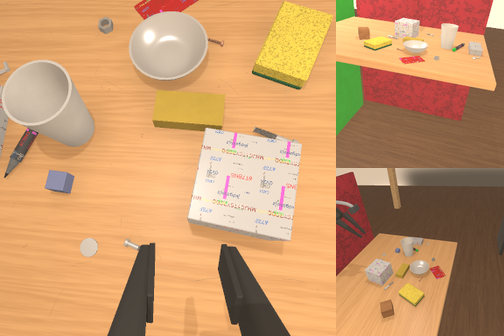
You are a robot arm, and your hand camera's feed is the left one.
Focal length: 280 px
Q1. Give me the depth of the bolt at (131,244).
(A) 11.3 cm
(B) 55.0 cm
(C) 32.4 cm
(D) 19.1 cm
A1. C

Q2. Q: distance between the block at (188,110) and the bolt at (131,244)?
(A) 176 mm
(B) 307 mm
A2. A

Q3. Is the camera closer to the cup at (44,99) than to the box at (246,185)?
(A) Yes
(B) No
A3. B

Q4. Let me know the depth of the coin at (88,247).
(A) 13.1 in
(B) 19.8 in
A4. A

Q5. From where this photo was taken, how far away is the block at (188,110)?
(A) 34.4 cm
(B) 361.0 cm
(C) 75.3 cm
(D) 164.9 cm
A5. A

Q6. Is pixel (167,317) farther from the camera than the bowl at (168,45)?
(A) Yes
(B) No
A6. B

